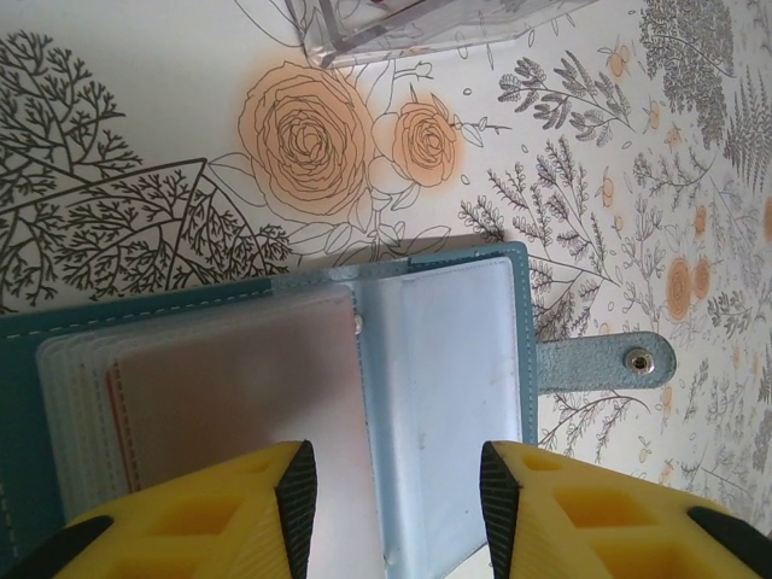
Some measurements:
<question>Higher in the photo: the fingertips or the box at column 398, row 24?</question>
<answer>the box at column 398, row 24</answer>
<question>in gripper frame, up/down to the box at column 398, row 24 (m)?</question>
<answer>0.082 m up</answer>
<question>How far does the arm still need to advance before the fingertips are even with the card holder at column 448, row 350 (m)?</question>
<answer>roughly 0.052 m</answer>
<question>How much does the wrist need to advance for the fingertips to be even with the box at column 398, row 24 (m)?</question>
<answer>roughly 0.082 m</answer>
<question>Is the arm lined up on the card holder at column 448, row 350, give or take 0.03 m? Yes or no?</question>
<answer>yes</answer>
